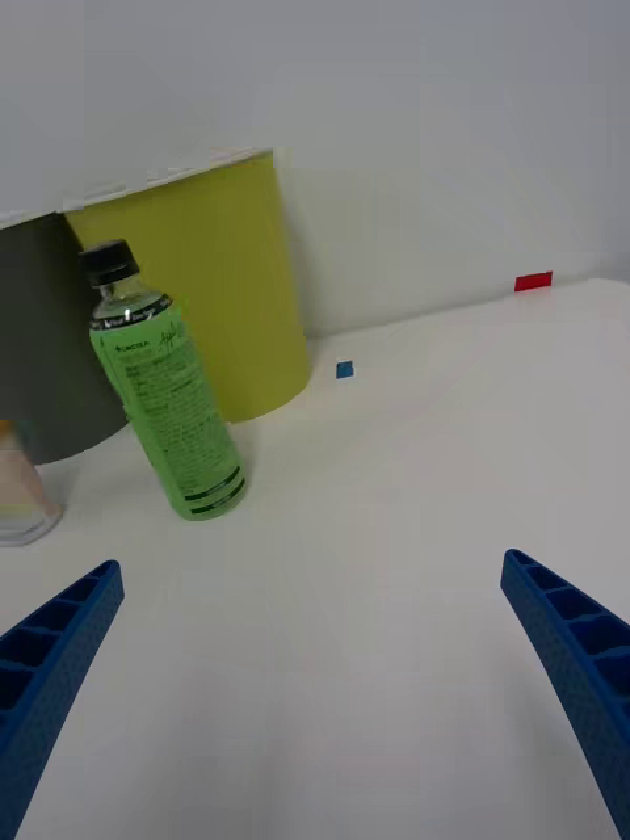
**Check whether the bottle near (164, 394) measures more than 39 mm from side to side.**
yes

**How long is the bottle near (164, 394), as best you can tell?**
206 mm

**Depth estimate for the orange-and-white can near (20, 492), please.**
414 mm

